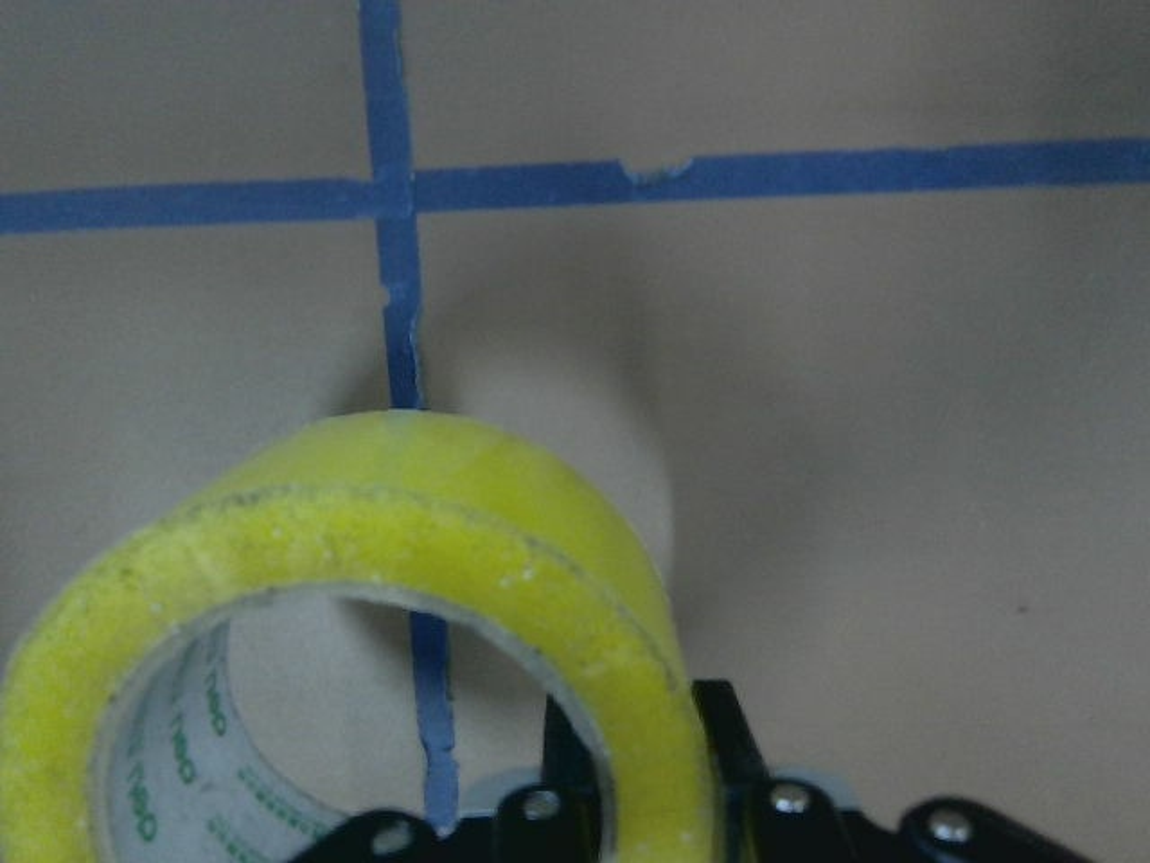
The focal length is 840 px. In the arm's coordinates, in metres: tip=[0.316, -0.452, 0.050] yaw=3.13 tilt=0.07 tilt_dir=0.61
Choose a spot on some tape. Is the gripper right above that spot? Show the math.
Tape: at (444, 516)
Spot straight below the gripper: (640, 734)
Gap right in the picture ~ -0.027 m
Gap up in the picture ~ 0.053 m
Picture right, in the arm's axes = (cos(yaw), sin(yaw)) = (cos(3.13), sin(3.13)) = (-1.000, 0.012)
Picture up, in the arm's axes = (-sin(yaw), cos(yaw)) = (-0.012, -1.000)
Move = gap right * picture right + gap up * picture up = -0.027 * (-1.000, 0.012) + 0.053 * (-0.012, -1.000) = (0.026, -0.053) m
Goal = tip + move = (0.316, -0.452) + (0.026, -0.053) = (0.342, -0.505) m
Length of the move = sqrt(0.026**2 + (-0.053)**2) = 0.059 m
Lined up (within 0.02 m)? 0.059 >= 0.02, so no
